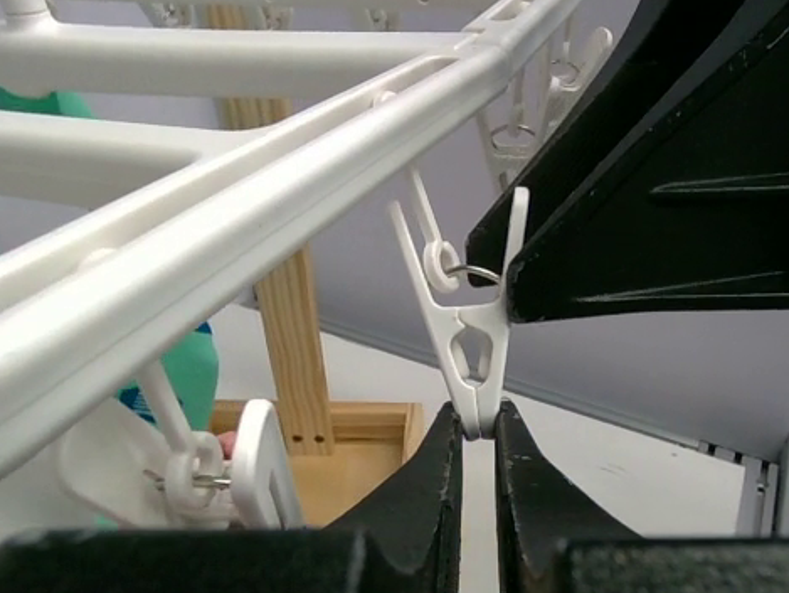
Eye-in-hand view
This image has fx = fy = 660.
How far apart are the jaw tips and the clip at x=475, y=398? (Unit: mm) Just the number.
11
